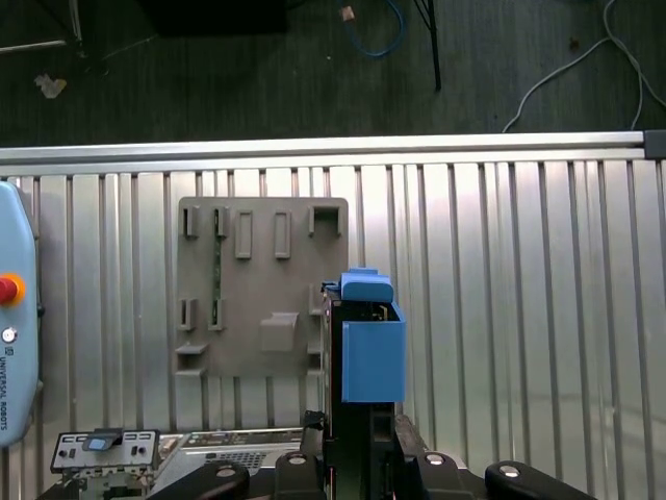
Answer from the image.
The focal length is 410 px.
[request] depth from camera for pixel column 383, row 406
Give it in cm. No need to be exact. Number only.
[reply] 13
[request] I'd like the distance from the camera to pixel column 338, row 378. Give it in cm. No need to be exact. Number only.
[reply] 13
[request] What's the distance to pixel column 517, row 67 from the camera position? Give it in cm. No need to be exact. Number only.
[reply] 139
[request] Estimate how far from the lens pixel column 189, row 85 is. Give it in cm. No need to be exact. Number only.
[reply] 134
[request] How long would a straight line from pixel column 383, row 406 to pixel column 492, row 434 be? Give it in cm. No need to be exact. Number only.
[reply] 46
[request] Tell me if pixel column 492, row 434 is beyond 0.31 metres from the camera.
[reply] Yep
